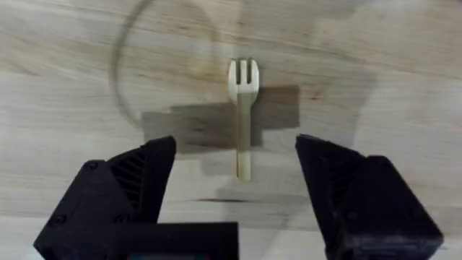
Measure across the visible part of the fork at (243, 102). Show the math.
Physical size: about 11.4 cm
Edges: (243, 58), (243, 180)
Size in pixels = 180 - 58 = 122 px
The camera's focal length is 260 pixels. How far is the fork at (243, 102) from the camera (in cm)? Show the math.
Distance = focal length * physical size / size in pixels = 260 * 11.4 / 122 = 24.3 cm
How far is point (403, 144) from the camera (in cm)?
26.3
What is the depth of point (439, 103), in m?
0.251
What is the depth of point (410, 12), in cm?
21.6
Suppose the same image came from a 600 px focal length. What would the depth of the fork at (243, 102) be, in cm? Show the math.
Distance = focal length * physical size / size in pixels = 600 * 11.4 / 122 = 56.1 cm
